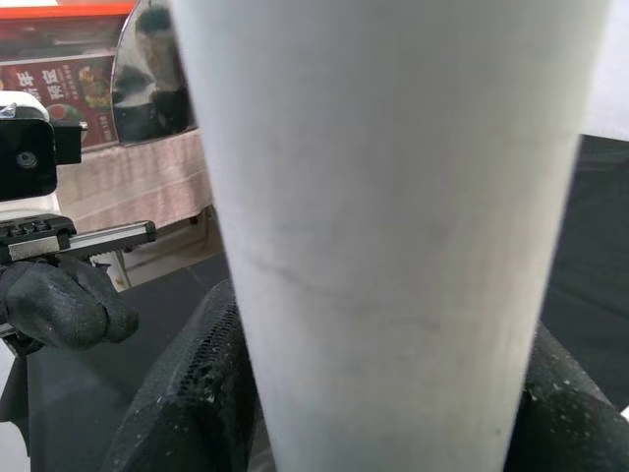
Q: i need the depth for point (494, 49)
A: 0.4 cm
B: 4.2 cm
C: 1.9 cm
D: 0.9 cm
A: B
Q: In this picture, how far from the camera is point (533, 407)?
A: 6.0 cm
B: 9.7 cm
A: A
Q: Find the distance between point (92, 240) and the camera.
A: 22.1 cm
B: 37.3 cm
C: 63.1 cm
A: A
Q: Point (127, 210) is how far from the camera?
A: 76.2 cm
B: 120.3 cm
C: 189.8 cm
A: A
Q: Could you work out the distance between point (57, 257) and point (528, 393)?
A: 43.8 cm
B: 20.7 cm
A: B
Q: Report the point-to-point distance between point (92, 240) and point (533, 407).
A: 37.4 cm
B: 22.5 cm
A: B
Q: Please give distance of point (60, 312) from point (127, 210).
A: 28.8 cm
B: 43.9 cm
C: 102.4 cm
D: 67.0 cm
A: D
Q: In terms of depth, which comes first from the camera: point (57, 257) or point (60, 312)?
A: point (60, 312)
B: point (57, 257)
A: A
